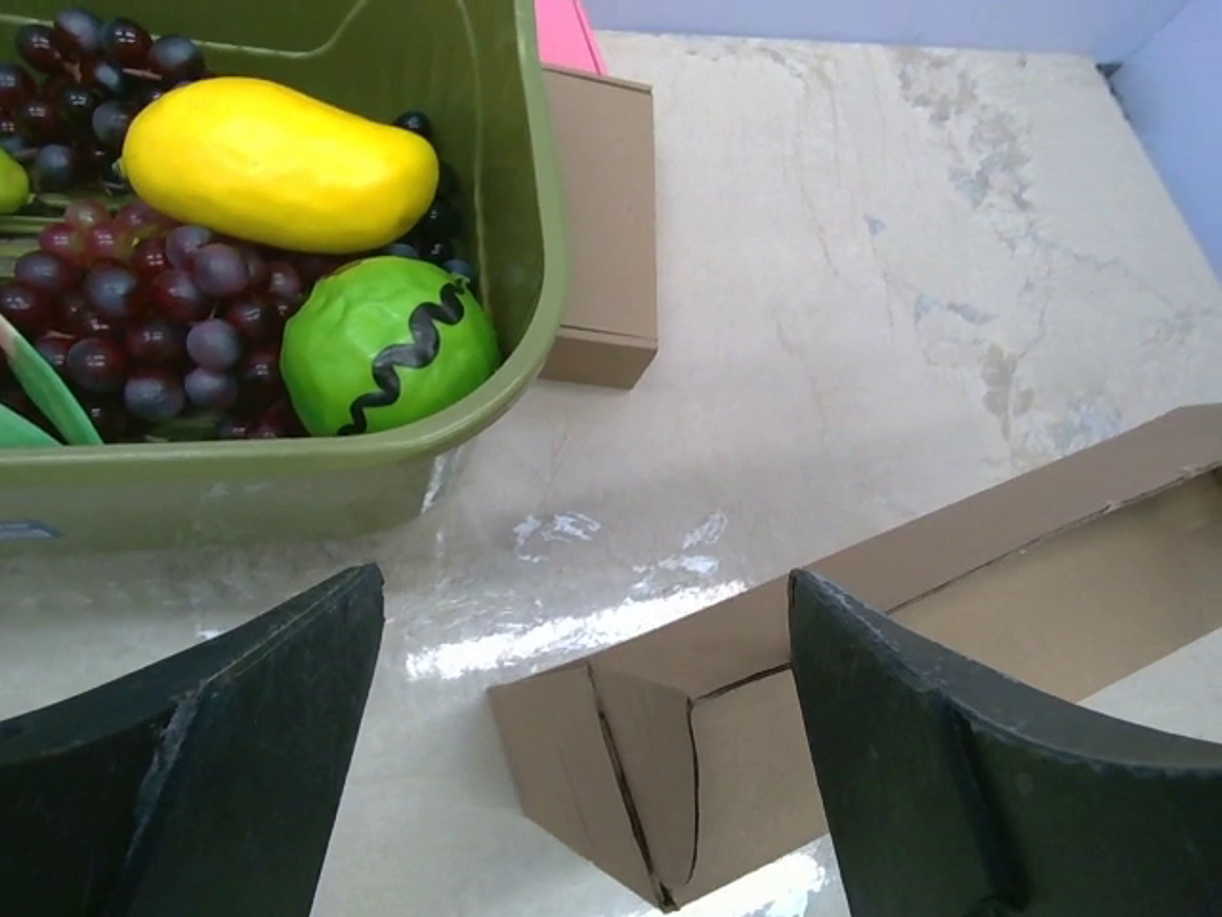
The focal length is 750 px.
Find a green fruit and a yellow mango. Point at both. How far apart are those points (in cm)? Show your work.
Green fruit: pixel (392, 344), depth ≈ 25.8 cm
Yellow mango: pixel (277, 163), depth ≈ 29.2 cm
Offset across the image ≈ 9.6 cm
Depth offset = 29.2 - 25.8 = 3.4 cm
Distance = sqrt(offset across the image^2 + depth offset^2) = sqrt(9.6^2 + 3.4^2) = 10.2 cm
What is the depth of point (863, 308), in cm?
50.7
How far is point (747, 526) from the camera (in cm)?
42.3
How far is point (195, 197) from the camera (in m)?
0.29
